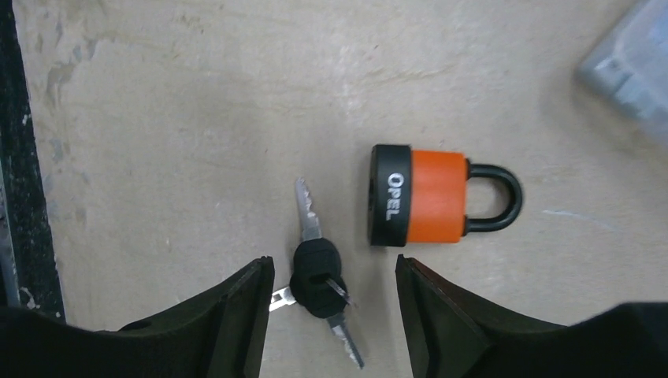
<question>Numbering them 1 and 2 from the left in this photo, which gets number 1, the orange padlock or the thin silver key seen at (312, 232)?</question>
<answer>the thin silver key</answer>
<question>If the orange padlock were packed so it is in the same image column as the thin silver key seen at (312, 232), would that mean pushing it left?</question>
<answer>yes</answer>
